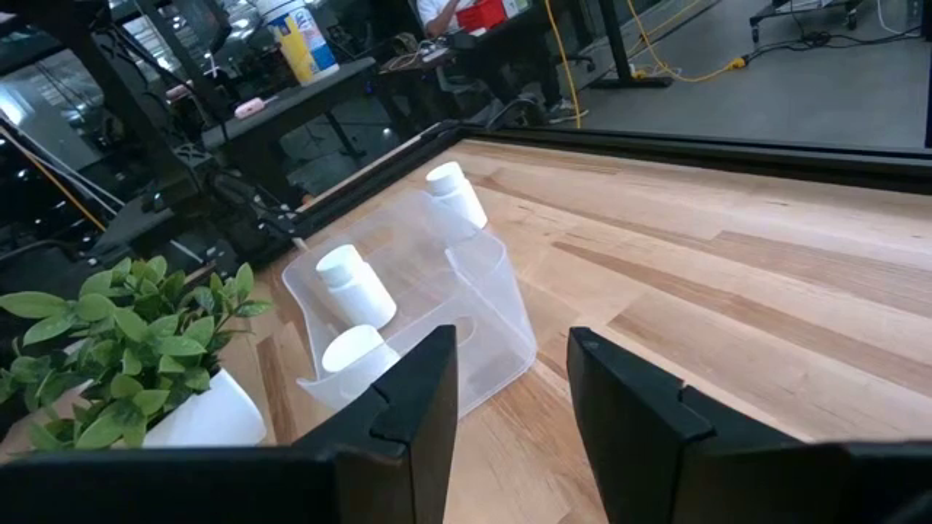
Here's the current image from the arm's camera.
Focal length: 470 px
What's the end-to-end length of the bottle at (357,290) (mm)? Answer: 78 millimeters
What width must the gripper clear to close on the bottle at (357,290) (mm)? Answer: 39 millimeters
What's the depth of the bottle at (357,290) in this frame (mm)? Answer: 385 millimeters
